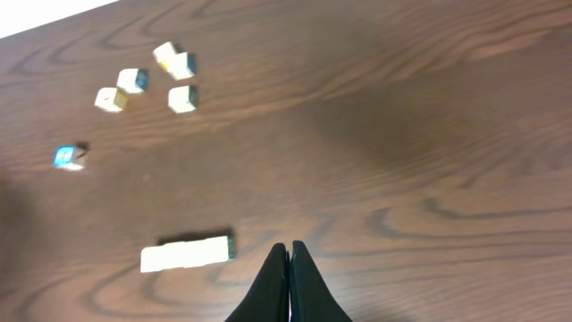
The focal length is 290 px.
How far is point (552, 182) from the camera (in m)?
0.359
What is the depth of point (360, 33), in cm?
47.0
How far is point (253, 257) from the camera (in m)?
0.397
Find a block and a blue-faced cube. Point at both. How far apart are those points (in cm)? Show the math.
Block: pixel (112, 97), depth ≈ 48.4 cm
Blue-faced cube: pixel (70, 153), depth ≈ 46.3 cm
Gap across the image ≈ 11.0 cm
Depth gap = 48.4 - 46.3 = 2.1 cm
Straight-line distance = √(gap across the image² + depth gap²) = √(11.0² + 2.1²) = 11.2 cm
